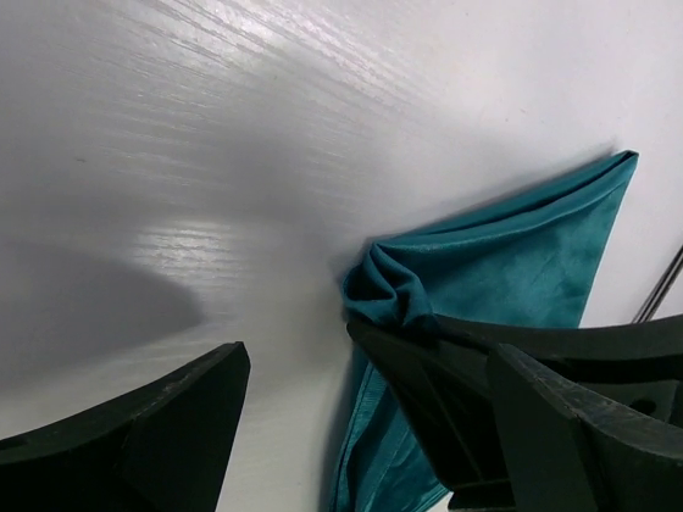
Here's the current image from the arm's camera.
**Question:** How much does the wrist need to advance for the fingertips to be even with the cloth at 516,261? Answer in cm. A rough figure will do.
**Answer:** 10

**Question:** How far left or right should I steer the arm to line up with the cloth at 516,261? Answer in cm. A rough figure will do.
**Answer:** right: 8

